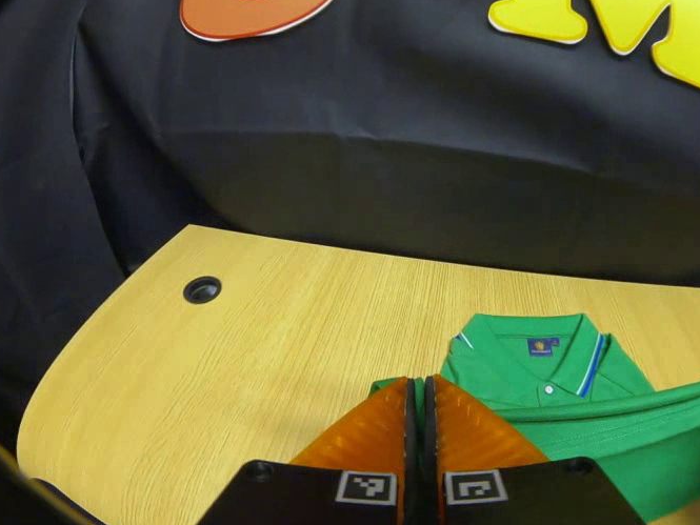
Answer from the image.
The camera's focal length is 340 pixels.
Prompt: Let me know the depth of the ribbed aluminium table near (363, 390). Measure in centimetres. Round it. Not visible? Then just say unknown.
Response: unknown

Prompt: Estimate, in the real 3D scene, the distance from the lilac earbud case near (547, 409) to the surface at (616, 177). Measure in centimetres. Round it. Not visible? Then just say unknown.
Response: unknown

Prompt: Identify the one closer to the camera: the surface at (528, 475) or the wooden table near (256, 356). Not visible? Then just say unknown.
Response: That's the surface at (528, 475).

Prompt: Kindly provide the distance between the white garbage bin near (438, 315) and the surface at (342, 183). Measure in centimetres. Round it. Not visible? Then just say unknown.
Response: unknown

